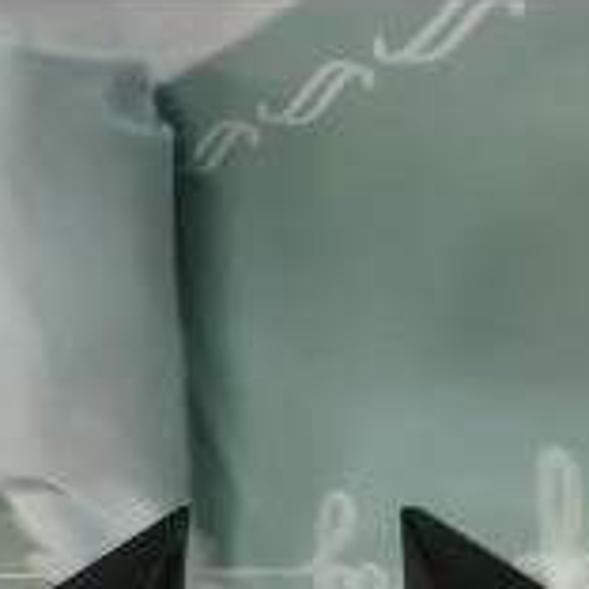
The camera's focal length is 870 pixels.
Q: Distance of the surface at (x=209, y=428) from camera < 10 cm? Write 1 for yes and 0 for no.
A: 0
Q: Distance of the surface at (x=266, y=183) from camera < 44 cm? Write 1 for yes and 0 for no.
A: 1
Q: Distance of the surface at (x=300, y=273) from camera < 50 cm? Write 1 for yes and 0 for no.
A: 1
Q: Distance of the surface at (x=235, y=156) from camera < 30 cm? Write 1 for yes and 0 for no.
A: 1
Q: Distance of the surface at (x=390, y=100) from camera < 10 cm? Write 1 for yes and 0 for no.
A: 0
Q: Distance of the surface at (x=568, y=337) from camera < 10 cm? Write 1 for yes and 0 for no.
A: 0
